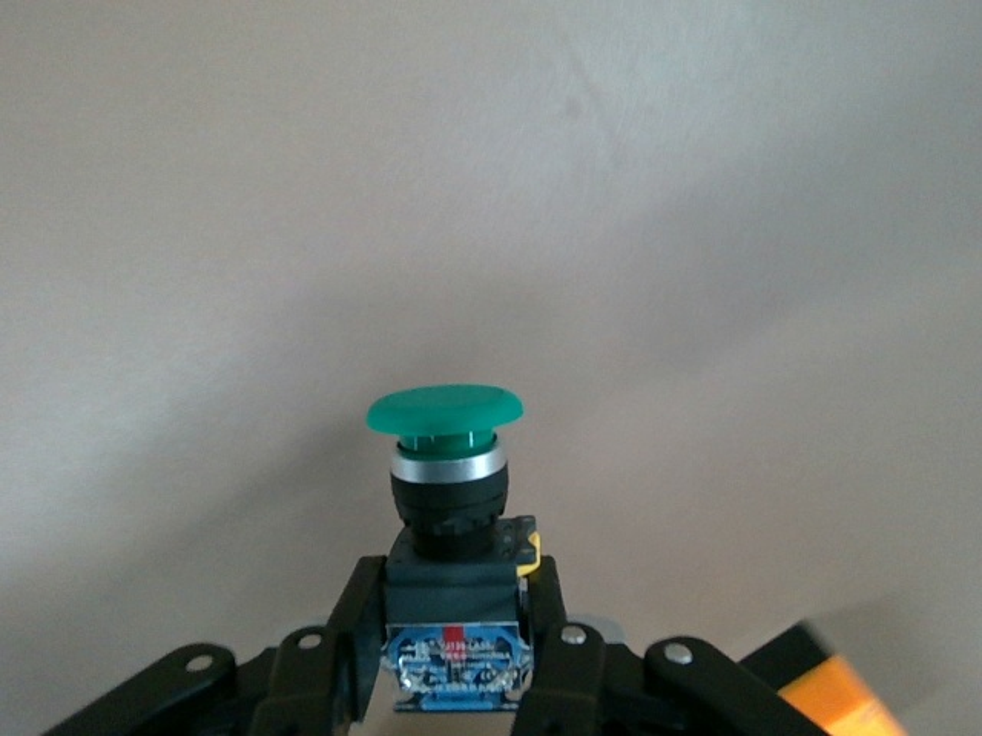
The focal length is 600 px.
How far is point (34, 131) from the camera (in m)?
0.274
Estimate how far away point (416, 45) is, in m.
0.270
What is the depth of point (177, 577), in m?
0.332
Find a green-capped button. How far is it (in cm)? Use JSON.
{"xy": [448, 420], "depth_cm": 13.4}
